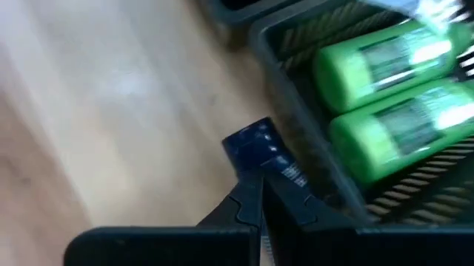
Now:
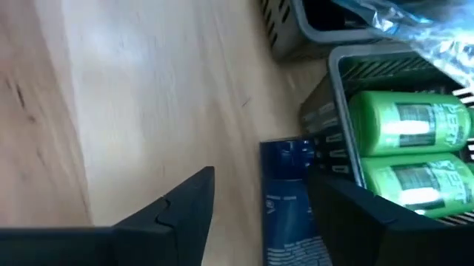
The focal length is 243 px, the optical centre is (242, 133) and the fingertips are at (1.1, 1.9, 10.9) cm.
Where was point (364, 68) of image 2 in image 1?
[303, 28]
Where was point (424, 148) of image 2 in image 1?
[406, 84]
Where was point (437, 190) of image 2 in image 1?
[430, 122]
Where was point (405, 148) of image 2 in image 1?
[384, 91]
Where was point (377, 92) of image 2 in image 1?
[333, 46]
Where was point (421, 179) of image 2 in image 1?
[410, 116]
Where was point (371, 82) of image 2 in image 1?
[324, 38]
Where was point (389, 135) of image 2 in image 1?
[361, 84]
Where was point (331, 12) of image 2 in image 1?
out of view
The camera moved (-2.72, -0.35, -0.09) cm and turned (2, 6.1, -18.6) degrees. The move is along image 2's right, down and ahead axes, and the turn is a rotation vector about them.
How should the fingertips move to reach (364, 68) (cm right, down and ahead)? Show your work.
In image 1: (303, 28)
Lens distortion: small
Corrected for the turn = (303, 28) rotated by (-2, -6.1, 18.6) degrees = (303, 60)
Disparity in x = 303 - 364 = -61 px
Pixels from centre = 303 - 242 = 61 px
Depth = (focal length · move right - pixels from centre · move ahead) / disparity = (243 · (-2.72) - 61 · (-0.09)) / (-61) = (-660.96 - (-5.49)) / (-61) = -655.47 / (-61) = 10.7 cm
Right of the camera = (x - centre x) · depth / focal length = (364 - 242) · 10.7 / 243 = 5.4 cm
Down from the camera = (y - centre y) · depth / focal length = (68 - 133) · 10.7 / 243 = -2.9 cm
From the fingertips = (right, down, depth) - fingertips = (5.4, -2.9, 10.7) - (1.1, 1.9, 10.9) = (4.3, -4.8, -0.2) cm
Would closing now pinch that exact spot? no
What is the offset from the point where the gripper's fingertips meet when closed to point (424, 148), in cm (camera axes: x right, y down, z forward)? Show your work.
In image 1: (406, 84)
Lens distortion: small
Corrected for the turn = (406, 84) rotated by (-2, -6.1, 18.6) degrees = (376, 143)
Disparity in x = 376 - 424 = -48 px
Pixels from centre = 376 - 242 = 134 px
Depth = (focal length · move right - pixels from centre · move ahead) / disparity = (243 · (-2.72) - 134 · (-0.09)) / (-48) = (-660.96 - (-12.06)) / (-48) = -648.9 / (-48) = 13.5 cm
Right of the camera ≈ 10.3 cm
Down from the camera ≈ 0.9 cm
From the fingertips = (right, down, depth) - fingertips = (10.3, 0.9, 13.5) - (1.1, 1.9, 10.9) = (9.2, -1.0, 2.6) cm
Would closing now pinch that exact spot? no
